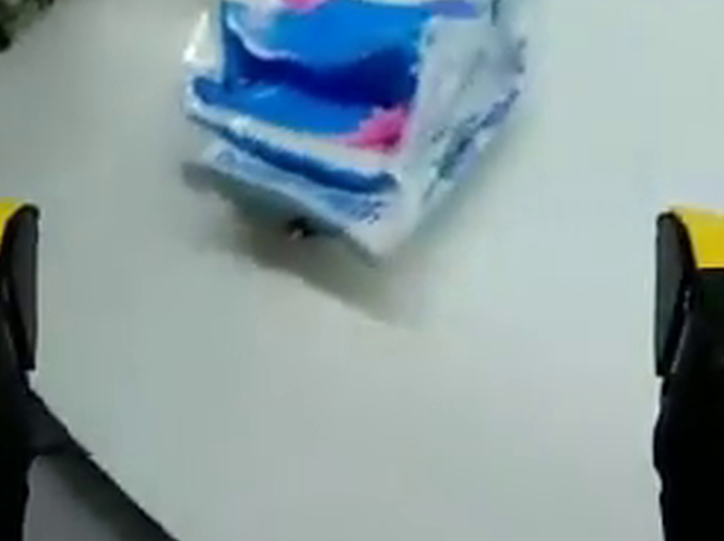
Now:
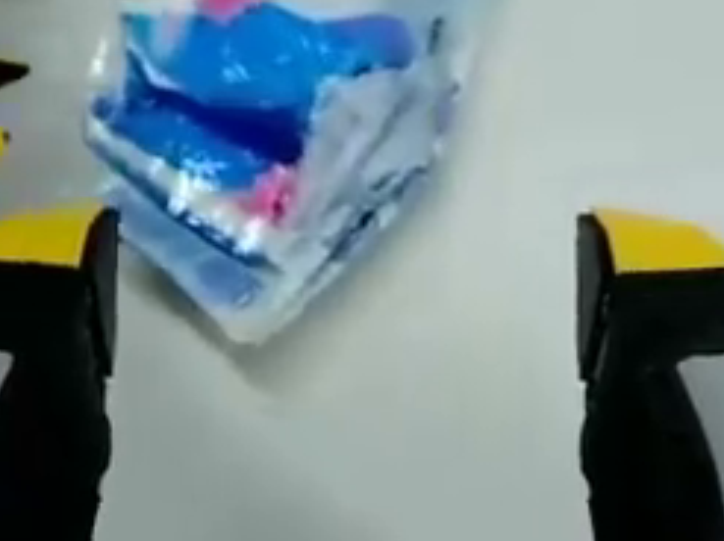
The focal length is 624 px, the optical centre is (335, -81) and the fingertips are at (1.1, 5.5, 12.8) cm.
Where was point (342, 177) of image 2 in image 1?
[442, 111]
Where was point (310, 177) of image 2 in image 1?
[418, 108]
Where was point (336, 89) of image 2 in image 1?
[436, 31]
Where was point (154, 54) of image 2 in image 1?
[255, 32]
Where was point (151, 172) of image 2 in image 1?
[257, 132]
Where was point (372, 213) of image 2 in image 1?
[469, 139]
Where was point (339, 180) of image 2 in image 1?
[440, 113]
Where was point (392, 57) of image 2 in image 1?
[468, 20]
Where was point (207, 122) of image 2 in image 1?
[304, 86]
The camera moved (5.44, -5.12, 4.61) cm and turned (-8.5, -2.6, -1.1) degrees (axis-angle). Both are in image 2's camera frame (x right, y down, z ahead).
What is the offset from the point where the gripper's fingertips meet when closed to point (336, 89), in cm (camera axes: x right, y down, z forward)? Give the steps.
In image 1: (436, 31)
Lens distortion: small
Without the rotation = (436, 31) rotated by (8.5, 2.6, 1.1) degrees = (462, -60)
Parallax in y = -60 - 89 = -149 px
Pixels from centre = -60 - (-81) = 21 px
Depth = (focal length * move down - pixels from centre * move ahead) / parallax = (624 * (-5.12) - 21 * 4.61) / (-149) = (-3194.88 - 96.81) / (-149) = -3291.69 / (-149) = 22.1 cm
Right of the camera ≈ 0.1 cm
Down from the camera ≈ 6.2 cm
Offset = (right, down, depth) - fingertips = (0.1, 6.2, 22.1) - (1.1, 5.5, 12.8) = (-1.0, 0.7, 9.3) cm
If I closed now, would that point be between the fingertips? no
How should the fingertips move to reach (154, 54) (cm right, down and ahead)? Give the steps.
In image 1: (255, 32)
Lens distortion: small
Without the rotation = (255, 32) rotated by (8.5, 2.6, 1.1) degrees = (283, -63)
Parallax in x = 283 - 154 = 129 px
Pixels from centre = 283 - 335 = -52 px
Depth = (focal length * move right - pixels from centre * move ahead) / parallax = (624 * 5.44 - (-52) * 4.61) / 129 = (3394.56 - (-239.72)) / 129 = 3634.28 / 129 = 28.2 cm
Right of the camera ≈ -8.5 cm
Down from the camera ≈ 6.4 cm
Offset = (right, down, depth) - fingertips = (-8.5, 6.4, 28.2) - (1.1, 5.5, 12.8) = (-9.6, 0.9, 15.4) cm
If I closed now, would that point be between the fingertips? no
